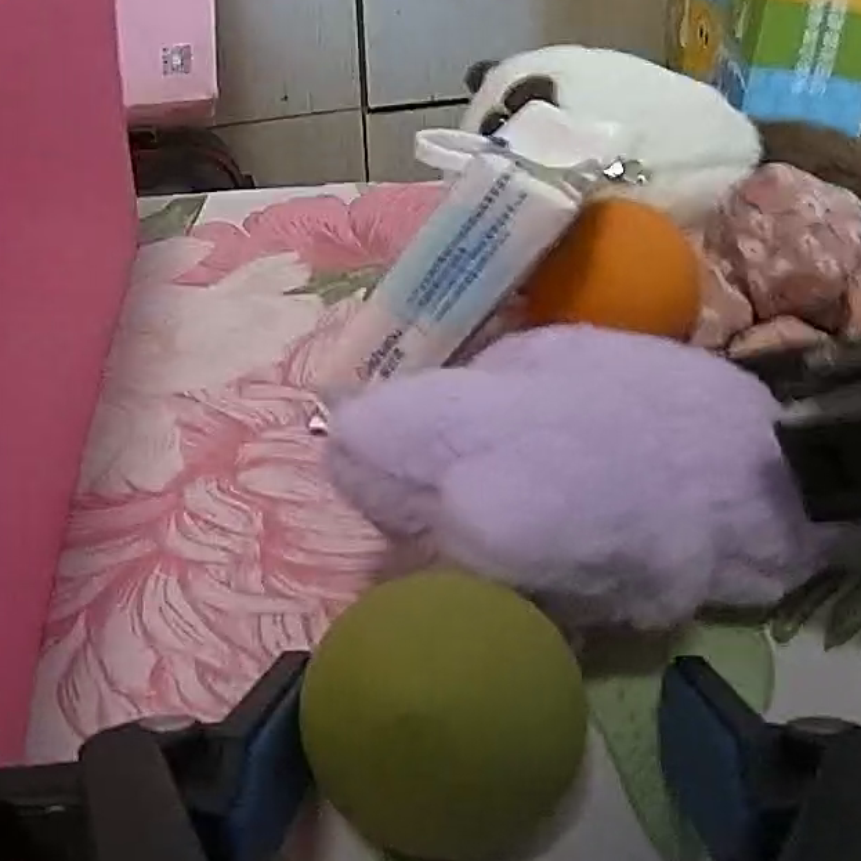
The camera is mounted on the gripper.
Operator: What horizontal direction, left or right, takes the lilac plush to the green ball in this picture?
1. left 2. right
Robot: 1
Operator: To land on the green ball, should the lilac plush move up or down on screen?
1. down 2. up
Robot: 1
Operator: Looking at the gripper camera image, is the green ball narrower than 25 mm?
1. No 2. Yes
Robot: 1
